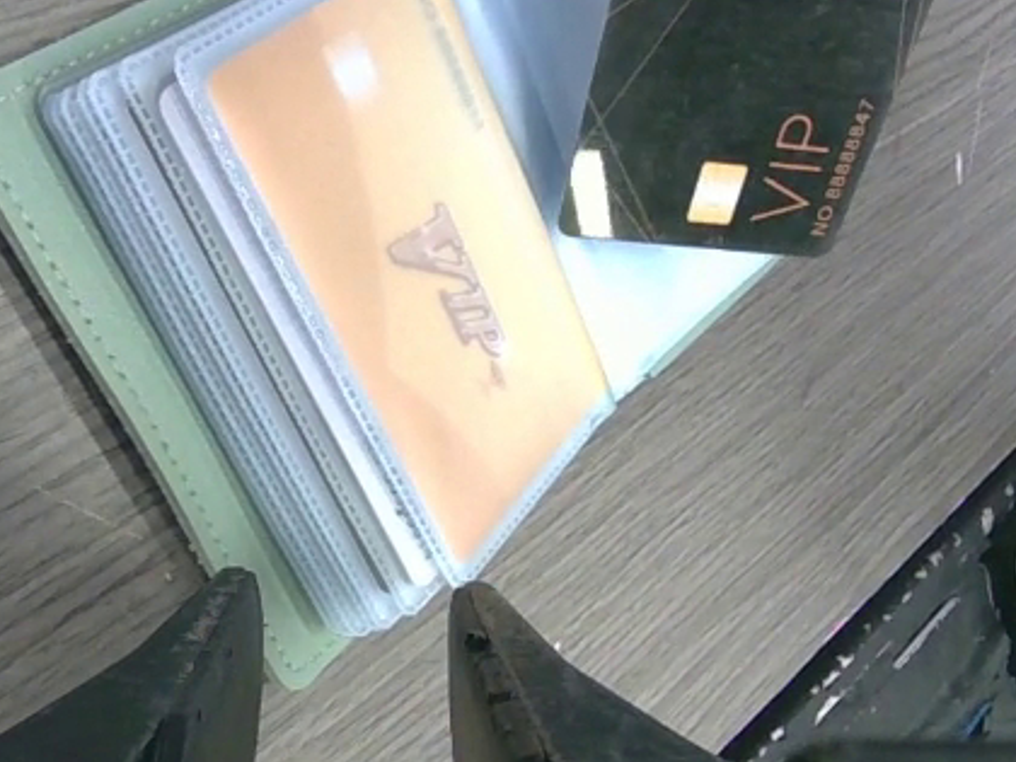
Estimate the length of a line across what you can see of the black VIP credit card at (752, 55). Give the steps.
Actual span ≈ 4.9 cm
Edge pixels: (608, 22), (890, 88)
Span in the image = √((890 − 608)² + (88 − 22)²) = 290 px
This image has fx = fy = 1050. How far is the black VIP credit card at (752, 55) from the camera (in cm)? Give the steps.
Distance = focal length × actual span ÷ span in the image = 1050 × 4.9 ÷ 290 = 17.7 cm
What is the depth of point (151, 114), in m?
0.14
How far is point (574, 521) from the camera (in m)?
0.22
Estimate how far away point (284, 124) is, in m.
0.15
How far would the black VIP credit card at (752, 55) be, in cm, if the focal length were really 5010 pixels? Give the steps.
Distance = focal length × actual span ÷ span in the image = 5010 × 4.9 ÷ 290 = 84.7 cm
